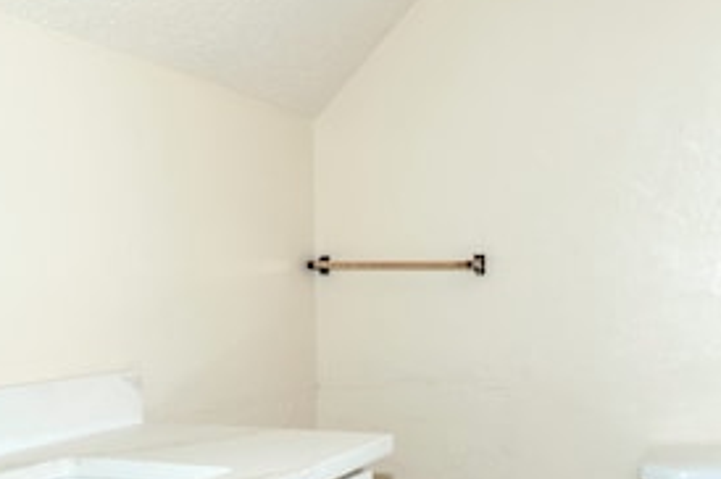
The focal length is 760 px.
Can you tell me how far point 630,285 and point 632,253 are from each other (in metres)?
0.08

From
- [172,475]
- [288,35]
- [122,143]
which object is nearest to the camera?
[172,475]

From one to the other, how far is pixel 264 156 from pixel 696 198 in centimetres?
105

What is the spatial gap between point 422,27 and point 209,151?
672mm

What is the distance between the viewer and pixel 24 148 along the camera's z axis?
4.56 feet

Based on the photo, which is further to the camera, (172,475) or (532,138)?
(532,138)

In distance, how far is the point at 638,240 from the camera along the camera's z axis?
1.75m

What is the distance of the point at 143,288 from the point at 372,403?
0.74m

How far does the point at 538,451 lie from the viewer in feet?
6.01

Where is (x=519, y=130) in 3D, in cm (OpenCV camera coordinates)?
(41, -27, 191)

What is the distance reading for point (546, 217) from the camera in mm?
1865

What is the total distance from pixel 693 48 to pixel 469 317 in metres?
0.84

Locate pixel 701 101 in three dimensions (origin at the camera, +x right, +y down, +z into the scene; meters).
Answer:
(0.80, -0.32, 1.71)

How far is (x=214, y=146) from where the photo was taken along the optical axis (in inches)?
70.8

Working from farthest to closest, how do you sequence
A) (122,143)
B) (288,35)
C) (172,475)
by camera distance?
1. (288,35)
2. (122,143)
3. (172,475)

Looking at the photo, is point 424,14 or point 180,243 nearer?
point 180,243

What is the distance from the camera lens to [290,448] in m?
1.17

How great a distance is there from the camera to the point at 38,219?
1397 millimetres

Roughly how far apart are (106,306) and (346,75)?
940 millimetres

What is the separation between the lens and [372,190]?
2091 mm

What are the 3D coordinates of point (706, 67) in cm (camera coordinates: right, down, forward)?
(81, -40, 171)

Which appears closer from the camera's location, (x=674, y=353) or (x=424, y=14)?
(x=674, y=353)

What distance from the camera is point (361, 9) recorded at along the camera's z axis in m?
1.94
